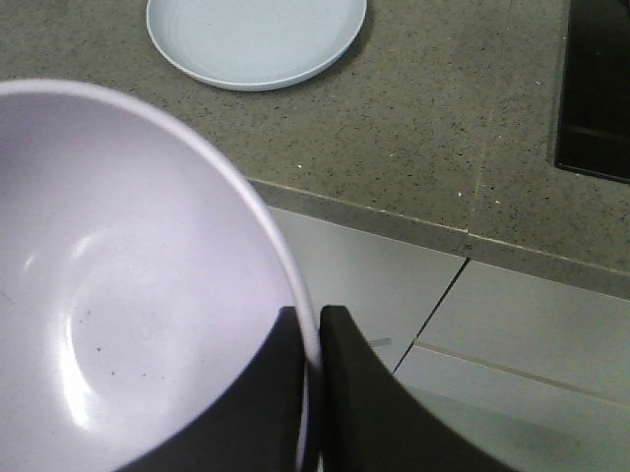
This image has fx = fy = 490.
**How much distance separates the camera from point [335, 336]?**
0.099 meters, roughly.

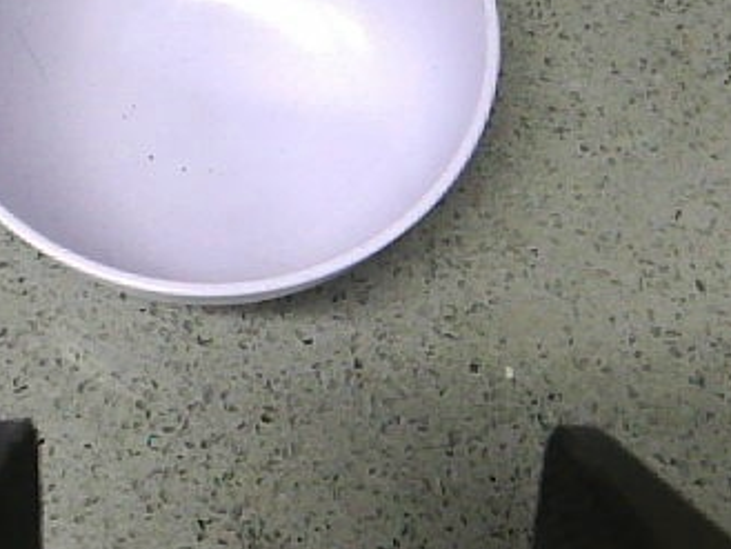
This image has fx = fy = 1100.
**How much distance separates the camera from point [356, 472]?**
0.275 meters, roughly.

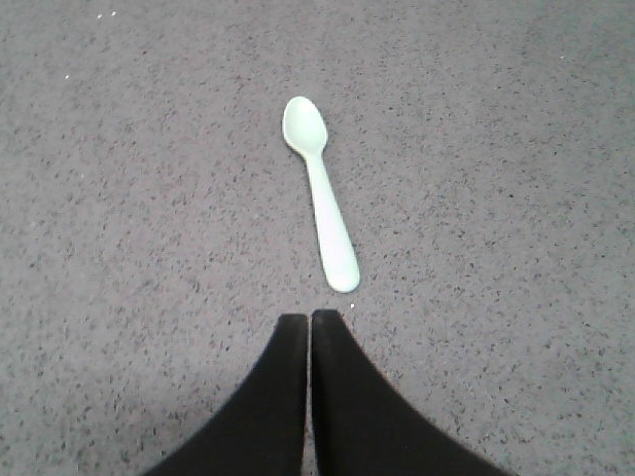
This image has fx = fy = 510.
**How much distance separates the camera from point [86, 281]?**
0.300 meters, roughly.

